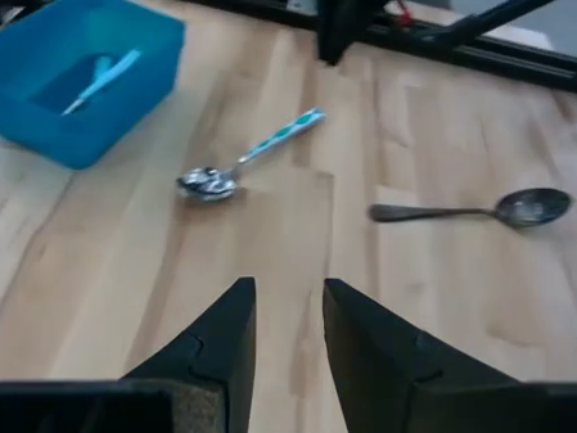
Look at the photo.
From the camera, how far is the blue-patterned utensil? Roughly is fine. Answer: Roughly 36 cm.
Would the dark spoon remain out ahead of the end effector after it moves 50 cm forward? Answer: Nope.
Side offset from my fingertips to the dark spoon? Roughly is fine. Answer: Right: 26 cm.
